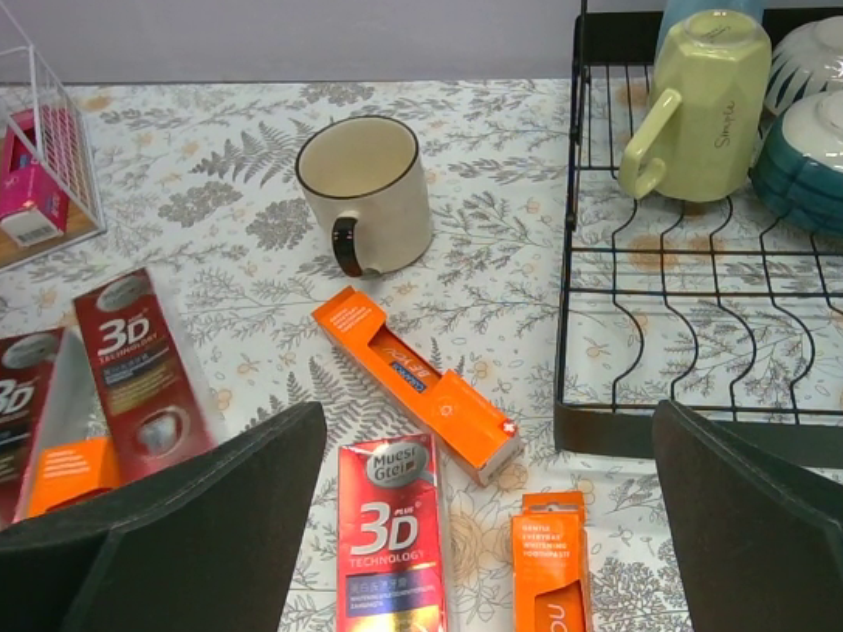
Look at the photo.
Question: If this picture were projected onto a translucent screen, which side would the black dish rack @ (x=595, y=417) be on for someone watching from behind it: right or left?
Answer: left

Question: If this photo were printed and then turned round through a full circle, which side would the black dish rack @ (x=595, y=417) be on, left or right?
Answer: right

